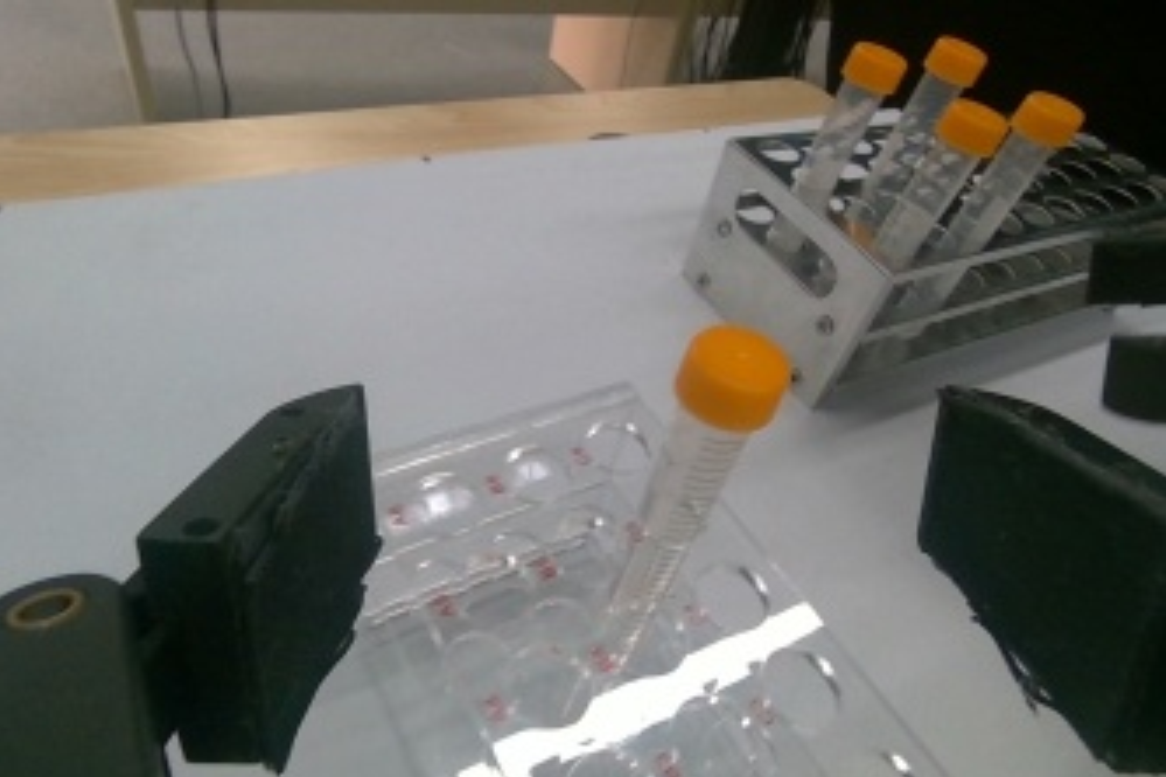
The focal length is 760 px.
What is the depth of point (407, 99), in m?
2.00
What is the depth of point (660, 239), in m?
0.40
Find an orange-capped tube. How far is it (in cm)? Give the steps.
Pixel: (733, 369)
Edges: (606, 630), (755, 333)
Size in the image = √((755 - 606)² + (630 - 333)²) = 332 px
Real size ≈ 7.0 cm
Depth = focal length × real size / size in the image = 760 × 7.0 / 332 = 16.0 cm
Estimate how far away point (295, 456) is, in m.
0.08
